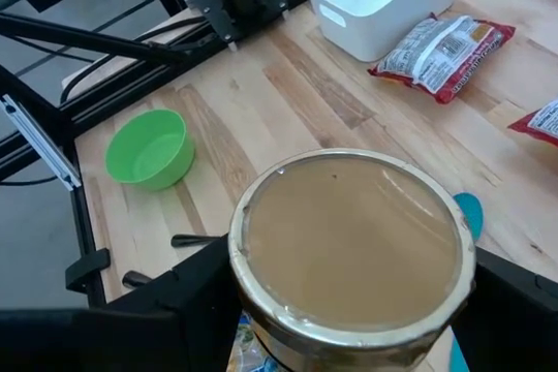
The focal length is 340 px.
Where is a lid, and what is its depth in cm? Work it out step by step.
Pixel: (350, 244)
Edges: (229, 237), (473, 257)
Apparent size = √((473 - 229)² + (257 - 237)²) = 245 px
Real size ≈ 5.8 cm
Distance = focal length × real size / apparent size = 340 × 5.8 / 245 = 8.0 cm
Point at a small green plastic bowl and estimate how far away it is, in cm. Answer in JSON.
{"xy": [149, 159], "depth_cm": 48.6}
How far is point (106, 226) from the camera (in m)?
0.45
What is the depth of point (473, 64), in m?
0.40
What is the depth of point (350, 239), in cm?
8.3
